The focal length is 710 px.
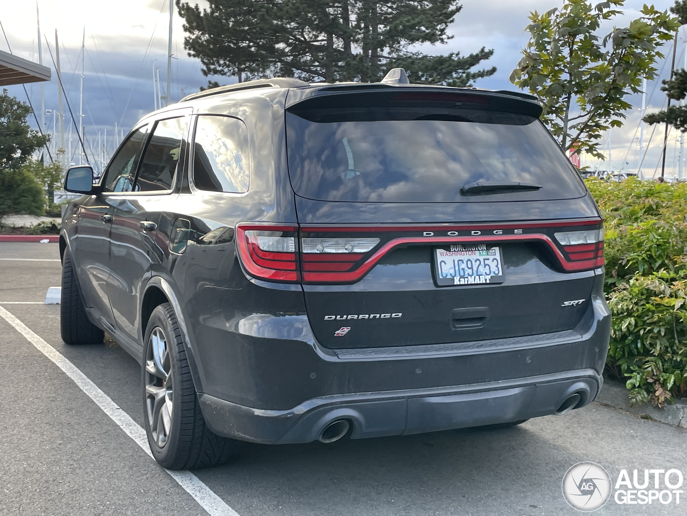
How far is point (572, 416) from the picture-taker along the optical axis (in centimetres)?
476

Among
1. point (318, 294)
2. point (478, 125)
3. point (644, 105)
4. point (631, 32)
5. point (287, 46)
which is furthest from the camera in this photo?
point (644, 105)

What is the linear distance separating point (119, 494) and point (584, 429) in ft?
9.27

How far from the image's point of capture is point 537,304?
3236mm

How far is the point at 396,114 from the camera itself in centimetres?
321

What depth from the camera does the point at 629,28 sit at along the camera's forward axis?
7.98 m

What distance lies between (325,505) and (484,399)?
0.91 m

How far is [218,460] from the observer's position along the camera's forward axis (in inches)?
141

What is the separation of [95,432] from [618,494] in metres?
2.89

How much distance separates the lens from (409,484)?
3.57 m

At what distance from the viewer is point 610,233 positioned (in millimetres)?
5609

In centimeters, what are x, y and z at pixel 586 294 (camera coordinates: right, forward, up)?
(116, 341, -18)

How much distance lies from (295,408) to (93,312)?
10.1 ft

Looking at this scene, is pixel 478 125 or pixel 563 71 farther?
pixel 563 71

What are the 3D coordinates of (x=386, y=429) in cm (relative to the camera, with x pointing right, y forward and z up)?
(18, 299, -72)

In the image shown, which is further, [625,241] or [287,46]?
[287,46]

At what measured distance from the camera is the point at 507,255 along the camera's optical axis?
3.18 meters

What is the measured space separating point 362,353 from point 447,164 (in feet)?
3.04

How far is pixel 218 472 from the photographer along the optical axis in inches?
142

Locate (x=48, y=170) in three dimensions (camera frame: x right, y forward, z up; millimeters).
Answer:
(-8540, 20625, 2536)

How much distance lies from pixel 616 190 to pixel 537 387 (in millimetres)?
4675

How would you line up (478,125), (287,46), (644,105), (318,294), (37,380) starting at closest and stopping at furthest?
(318,294), (478,125), (37,380), (287,46), (644,105)
